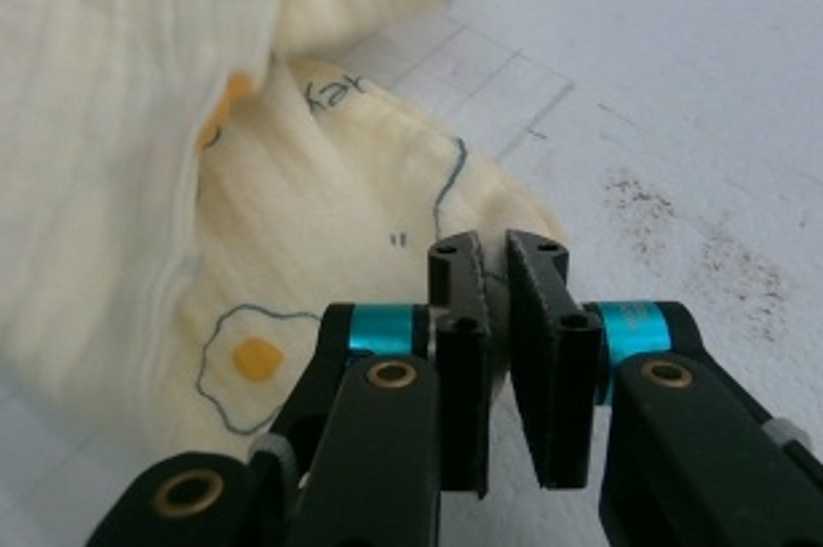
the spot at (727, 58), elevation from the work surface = 0 mm.
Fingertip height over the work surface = 15 mm.
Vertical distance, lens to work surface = 114 mm.
